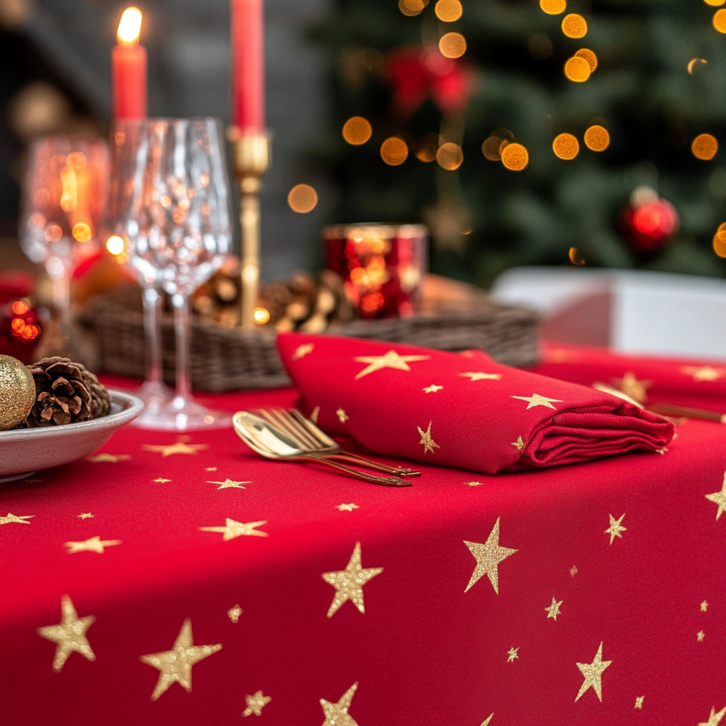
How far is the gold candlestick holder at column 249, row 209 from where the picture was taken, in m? 1.123 m
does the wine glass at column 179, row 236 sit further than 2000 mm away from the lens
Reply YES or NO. NO
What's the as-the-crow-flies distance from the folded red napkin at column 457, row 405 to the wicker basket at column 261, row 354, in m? 0.256 m
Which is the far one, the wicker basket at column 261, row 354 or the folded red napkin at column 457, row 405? the wicker basket
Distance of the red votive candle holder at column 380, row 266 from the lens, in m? 1.160 m
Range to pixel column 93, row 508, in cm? 78.1 cm
